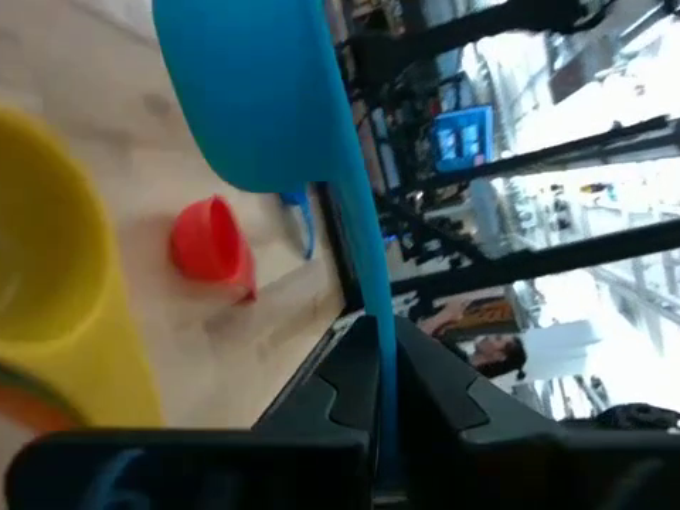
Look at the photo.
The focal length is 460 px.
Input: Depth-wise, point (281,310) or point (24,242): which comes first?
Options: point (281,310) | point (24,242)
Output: point (24,242)
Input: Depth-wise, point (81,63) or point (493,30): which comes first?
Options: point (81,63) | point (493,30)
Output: point (81,63)
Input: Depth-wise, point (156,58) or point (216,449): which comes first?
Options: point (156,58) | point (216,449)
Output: point (216,449)
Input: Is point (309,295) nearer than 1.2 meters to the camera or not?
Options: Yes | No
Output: Yes
